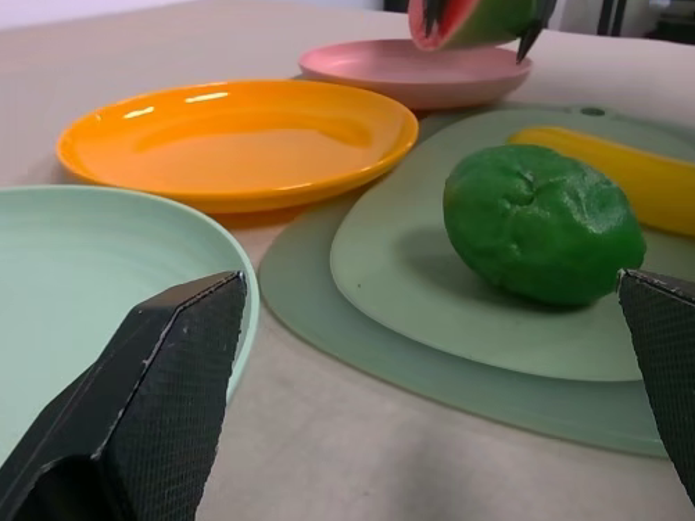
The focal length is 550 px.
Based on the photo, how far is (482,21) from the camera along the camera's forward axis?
13.64 inches

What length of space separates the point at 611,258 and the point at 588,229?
13 millimetres

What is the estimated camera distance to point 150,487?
0.07 metres

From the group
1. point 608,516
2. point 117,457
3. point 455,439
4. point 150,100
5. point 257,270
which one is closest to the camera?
point 117,457

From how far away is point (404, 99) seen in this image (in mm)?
372

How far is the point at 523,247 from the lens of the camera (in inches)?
6.74

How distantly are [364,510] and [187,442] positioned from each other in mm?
70

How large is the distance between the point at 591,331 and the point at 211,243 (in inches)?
5.34

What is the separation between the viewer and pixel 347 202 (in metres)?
0.26

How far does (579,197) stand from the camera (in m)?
0.17

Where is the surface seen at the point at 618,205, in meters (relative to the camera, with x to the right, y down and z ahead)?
(0.088, -0.018, 0.171)

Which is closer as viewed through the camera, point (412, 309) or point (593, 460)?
point (593, 460)

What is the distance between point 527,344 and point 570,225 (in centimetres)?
4.1

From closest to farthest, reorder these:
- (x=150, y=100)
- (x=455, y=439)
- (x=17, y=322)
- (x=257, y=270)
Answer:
(x=455, y=439)
(x=17, y=322)
(x=257, y=270)
(x=150, y=100)

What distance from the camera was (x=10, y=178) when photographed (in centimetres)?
29.9

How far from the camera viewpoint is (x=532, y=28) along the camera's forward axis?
0.36m

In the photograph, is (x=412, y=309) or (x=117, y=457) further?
(x=412, y=309)

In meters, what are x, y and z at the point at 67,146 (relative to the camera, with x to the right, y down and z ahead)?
(-0.142, -0.059, 0.284)

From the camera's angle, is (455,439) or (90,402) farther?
(455,439)

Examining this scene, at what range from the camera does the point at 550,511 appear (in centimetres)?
12.8

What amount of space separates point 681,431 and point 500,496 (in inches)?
2.58

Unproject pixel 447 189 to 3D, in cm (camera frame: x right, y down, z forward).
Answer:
(3.6, -2.5, 19.1)
